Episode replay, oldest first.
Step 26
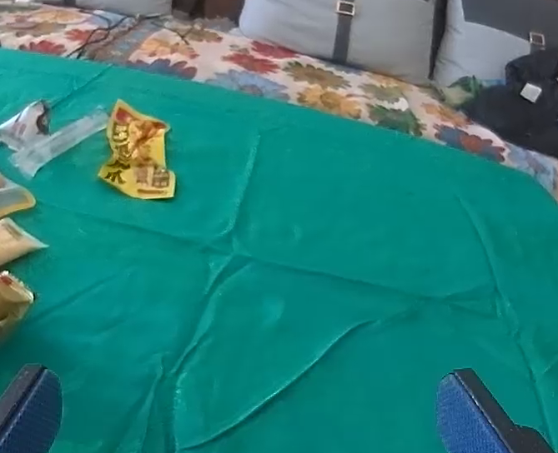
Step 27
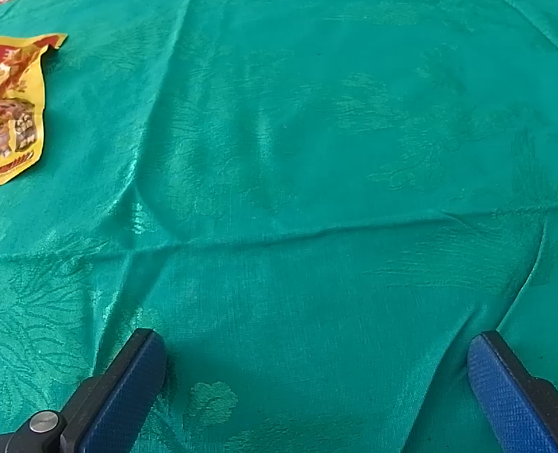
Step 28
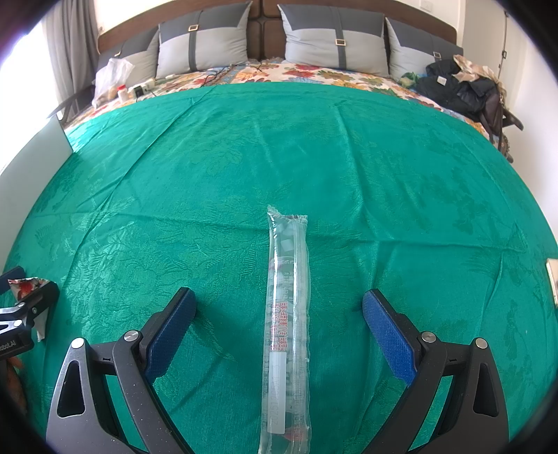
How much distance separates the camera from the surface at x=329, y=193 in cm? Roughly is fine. 16 centimeters
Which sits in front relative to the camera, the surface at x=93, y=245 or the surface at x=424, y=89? The surface at x=93, y=245
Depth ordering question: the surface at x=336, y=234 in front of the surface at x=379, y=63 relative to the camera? Yes
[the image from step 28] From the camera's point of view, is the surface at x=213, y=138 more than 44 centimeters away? No
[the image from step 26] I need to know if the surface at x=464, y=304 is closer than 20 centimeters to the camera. No
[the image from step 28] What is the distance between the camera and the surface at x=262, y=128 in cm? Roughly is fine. 23 centimeters
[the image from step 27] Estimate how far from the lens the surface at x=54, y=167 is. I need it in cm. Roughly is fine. 18 centimeters
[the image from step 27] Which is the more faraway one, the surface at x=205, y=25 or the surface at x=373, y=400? The surface at x=205, y=25
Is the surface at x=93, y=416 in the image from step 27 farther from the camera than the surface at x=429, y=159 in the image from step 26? No
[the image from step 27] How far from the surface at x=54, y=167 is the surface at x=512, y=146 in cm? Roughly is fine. 21 centimeters
